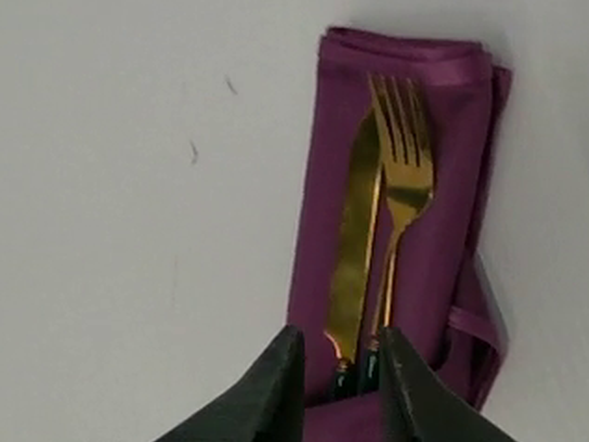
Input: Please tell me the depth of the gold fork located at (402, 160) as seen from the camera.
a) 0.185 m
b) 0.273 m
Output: b
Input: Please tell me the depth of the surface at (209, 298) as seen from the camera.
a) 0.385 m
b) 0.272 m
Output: a
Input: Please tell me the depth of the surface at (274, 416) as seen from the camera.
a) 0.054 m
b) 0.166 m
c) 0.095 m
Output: c
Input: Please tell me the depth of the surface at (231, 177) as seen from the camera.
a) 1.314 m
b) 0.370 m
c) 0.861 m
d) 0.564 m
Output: b
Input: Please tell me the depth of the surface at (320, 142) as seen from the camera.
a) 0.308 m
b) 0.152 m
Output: a
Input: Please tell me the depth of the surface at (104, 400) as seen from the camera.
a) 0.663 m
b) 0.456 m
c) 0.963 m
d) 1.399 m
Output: b
